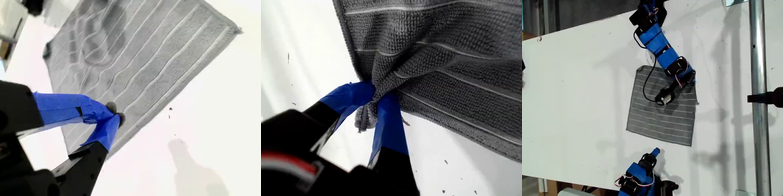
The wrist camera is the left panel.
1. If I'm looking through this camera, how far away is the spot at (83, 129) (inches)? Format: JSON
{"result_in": 12.7}
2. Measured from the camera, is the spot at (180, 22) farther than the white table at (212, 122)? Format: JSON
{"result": true}
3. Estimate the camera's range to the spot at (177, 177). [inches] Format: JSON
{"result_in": 7.7}
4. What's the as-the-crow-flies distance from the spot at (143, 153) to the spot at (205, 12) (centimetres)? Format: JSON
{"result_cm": 17.8}
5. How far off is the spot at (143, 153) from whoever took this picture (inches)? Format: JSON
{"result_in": 9.0}
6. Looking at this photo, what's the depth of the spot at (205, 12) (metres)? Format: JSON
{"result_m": 0.204}
